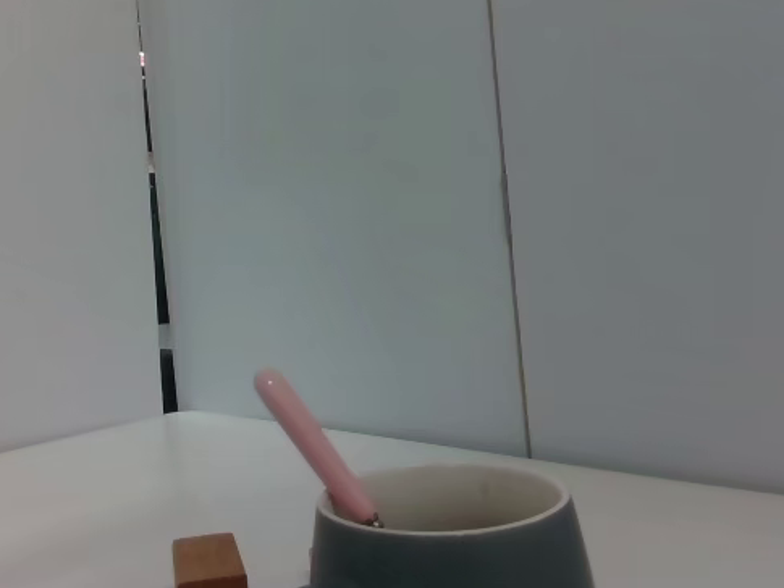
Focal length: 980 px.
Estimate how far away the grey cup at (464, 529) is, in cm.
28.1
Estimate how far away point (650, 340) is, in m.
0.614
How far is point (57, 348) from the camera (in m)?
0.879
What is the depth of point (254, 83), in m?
0.855
